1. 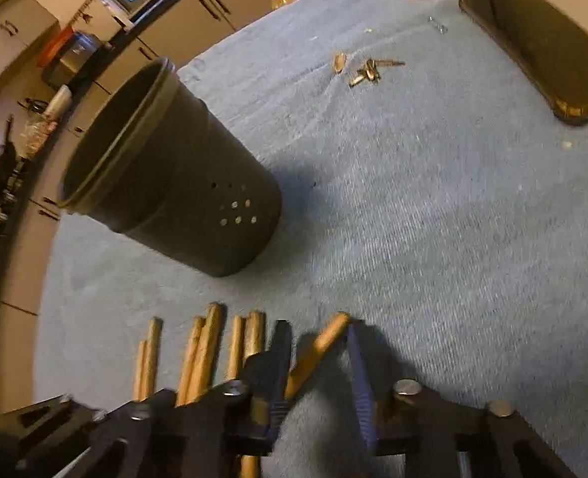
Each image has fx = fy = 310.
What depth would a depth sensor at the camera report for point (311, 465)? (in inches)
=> 4.1 inches
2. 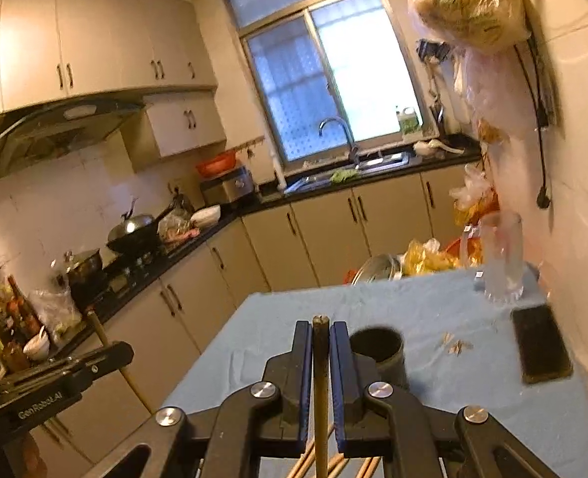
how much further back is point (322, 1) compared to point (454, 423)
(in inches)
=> 65.9 inches
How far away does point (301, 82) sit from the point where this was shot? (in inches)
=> 82.5 inches
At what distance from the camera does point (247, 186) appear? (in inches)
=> 75.3 inches
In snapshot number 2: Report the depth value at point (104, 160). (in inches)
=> 63.1 inches
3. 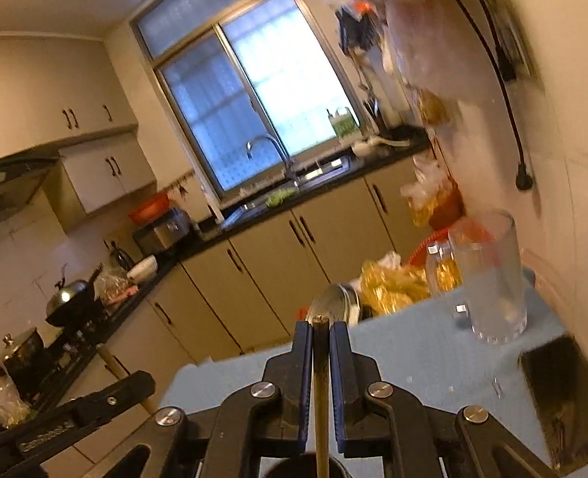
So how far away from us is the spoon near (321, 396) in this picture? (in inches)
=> 4.6 inches
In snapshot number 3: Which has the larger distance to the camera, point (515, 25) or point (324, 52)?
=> point (324, 52)
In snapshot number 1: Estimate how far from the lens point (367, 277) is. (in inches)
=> 5.1 inches
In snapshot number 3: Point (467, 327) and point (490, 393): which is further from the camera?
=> point (467, 327)
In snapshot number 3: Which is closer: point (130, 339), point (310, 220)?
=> point (130, 339)
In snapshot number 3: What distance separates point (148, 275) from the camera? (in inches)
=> 56.9 inches
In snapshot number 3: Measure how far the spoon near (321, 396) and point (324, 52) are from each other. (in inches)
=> 78.0 inches
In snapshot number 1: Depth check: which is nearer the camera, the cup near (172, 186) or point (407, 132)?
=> the cup near (172, 186)
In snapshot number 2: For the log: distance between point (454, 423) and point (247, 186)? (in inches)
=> 75.6 inches
